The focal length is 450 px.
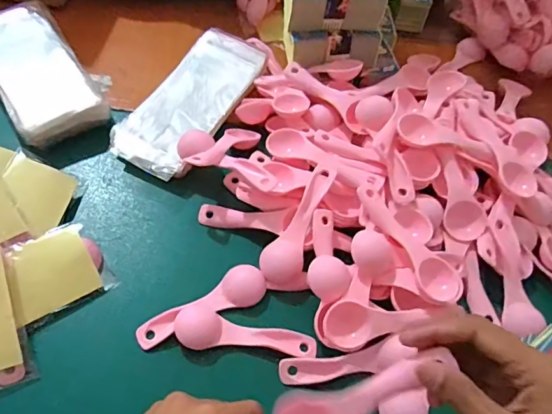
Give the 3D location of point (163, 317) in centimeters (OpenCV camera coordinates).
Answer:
(-9.1, 8.9, 35.8)

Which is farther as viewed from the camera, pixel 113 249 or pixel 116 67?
pixel 116 67

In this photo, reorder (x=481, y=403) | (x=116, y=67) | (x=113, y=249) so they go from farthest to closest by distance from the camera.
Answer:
(x=116, y=67) > (x=113, y=249) > (x=481, y=403)

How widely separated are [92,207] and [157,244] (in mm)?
72

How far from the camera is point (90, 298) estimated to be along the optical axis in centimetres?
36.2

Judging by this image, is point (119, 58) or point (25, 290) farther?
point (119, 58)

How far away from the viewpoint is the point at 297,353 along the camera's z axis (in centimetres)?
35.9

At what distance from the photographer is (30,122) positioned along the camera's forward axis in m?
0.416

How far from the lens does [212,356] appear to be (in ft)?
1.181

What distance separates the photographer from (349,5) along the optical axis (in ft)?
1.473

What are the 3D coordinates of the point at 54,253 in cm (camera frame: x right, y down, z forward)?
(-18.2, 3.8, 36.0)

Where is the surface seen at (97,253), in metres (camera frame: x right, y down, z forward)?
(-0.156, 0.041, 0.386)

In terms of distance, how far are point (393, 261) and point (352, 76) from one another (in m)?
0.198

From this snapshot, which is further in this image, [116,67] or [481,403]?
[116,67]

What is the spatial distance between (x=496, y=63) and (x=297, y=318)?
0.417 metres

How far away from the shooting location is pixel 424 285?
1.216 ft

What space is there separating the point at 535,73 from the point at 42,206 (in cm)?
55.2

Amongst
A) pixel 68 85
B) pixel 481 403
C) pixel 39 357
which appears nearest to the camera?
pixel 481 403

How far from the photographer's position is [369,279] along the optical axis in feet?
1.228

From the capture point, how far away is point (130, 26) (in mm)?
548

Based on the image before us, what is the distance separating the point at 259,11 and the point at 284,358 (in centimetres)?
42.0

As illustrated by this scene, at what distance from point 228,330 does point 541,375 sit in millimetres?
211

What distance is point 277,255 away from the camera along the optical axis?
392 millimetres
